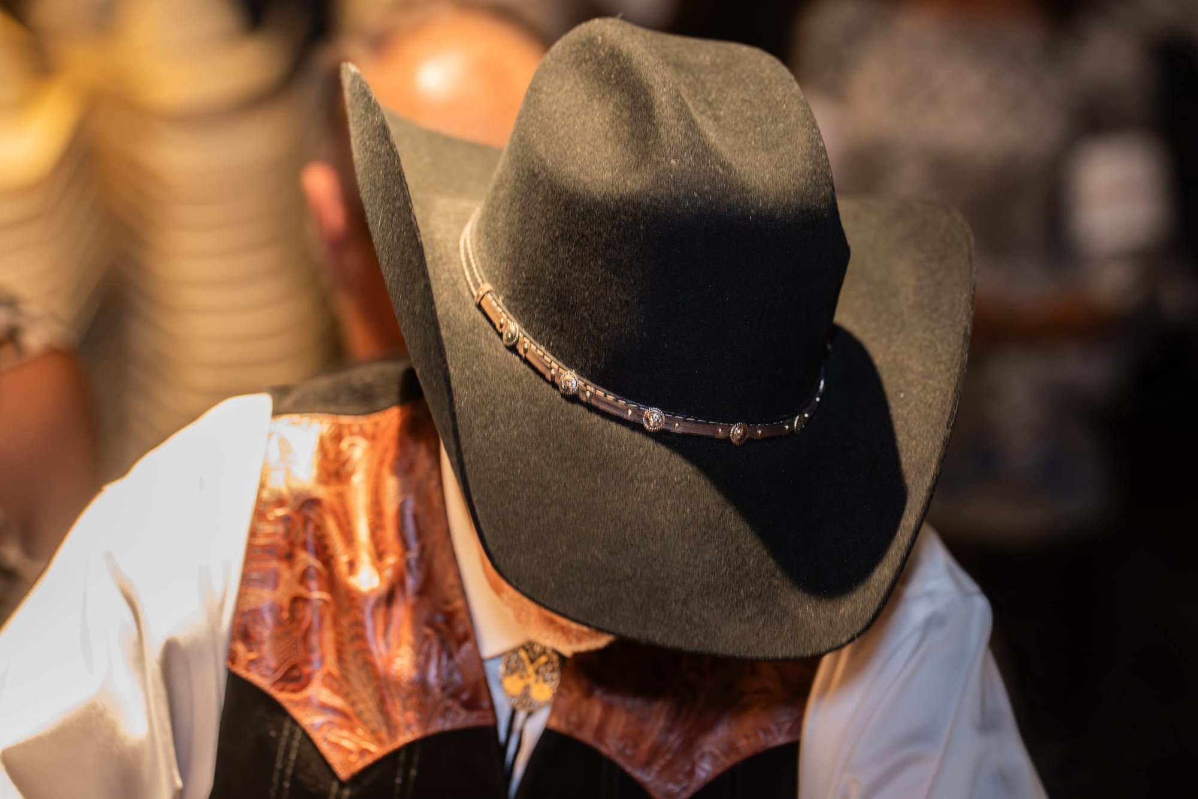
A straight line from the black felt cowboy hat at 674,346 to the cowboy hat brim at 663,488 would be 6.6cm long.
The depth at the black felt cowboy hat at 674,346 is 71.2cm.
In this image, the depth of the cowboy hat brim is roughly 70.8cm.
